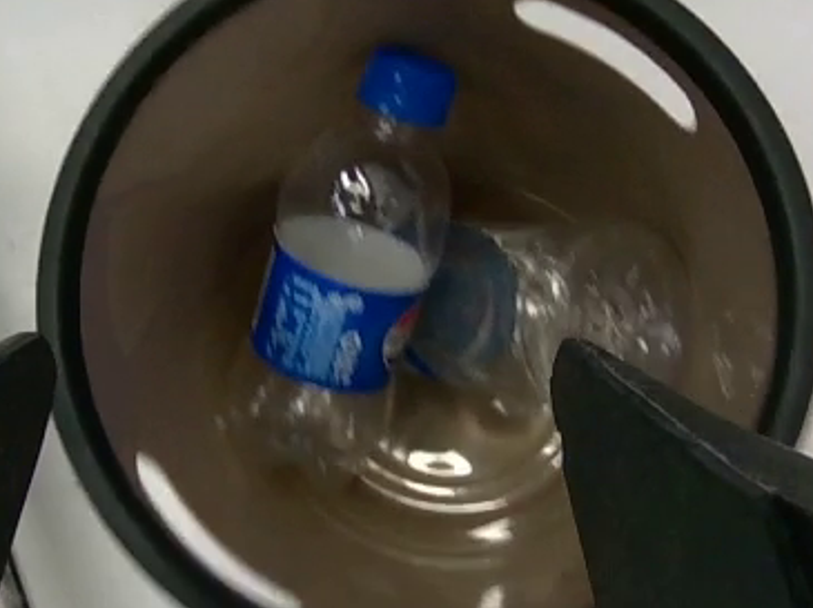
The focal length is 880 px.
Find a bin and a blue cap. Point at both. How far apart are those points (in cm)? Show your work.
Bin: pixel (606, 105), depth ≈ 27.1 cm
Blue cap: pixel (408, 85), depth ≈ 28.1 cm
Gap across the image ≈ 6.1 cm
Depth gap = 28.1 - 27.1 = 1.0 cm
Total distance = √(gap across the image² + depth gap²) = √(6.1² + 1.0²) = 6.2 cm
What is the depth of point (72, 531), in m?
0.467
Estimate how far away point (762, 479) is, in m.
0.085
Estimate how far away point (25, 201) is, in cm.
51.6
